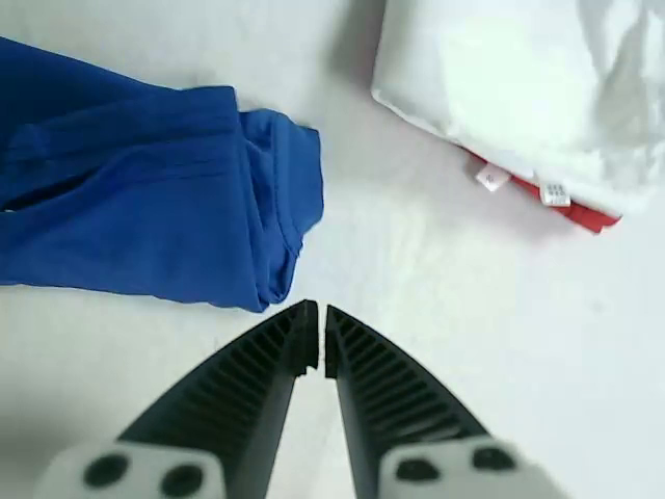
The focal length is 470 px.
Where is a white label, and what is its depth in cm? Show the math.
Pixel: (493, 177)
Edge pixels: (484, 167), (502, 185)
Span in the image = sqrt((502 - 484)^2 + (185 - 167)^2) = 25 px
Actual span: about 1.4 cm
Distance = focal length * actual span / span in the image = 470 * 1.4 / 25 = 26.3 cm
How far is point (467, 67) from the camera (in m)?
0.21
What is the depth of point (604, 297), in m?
0.28
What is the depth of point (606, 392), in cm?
28.3
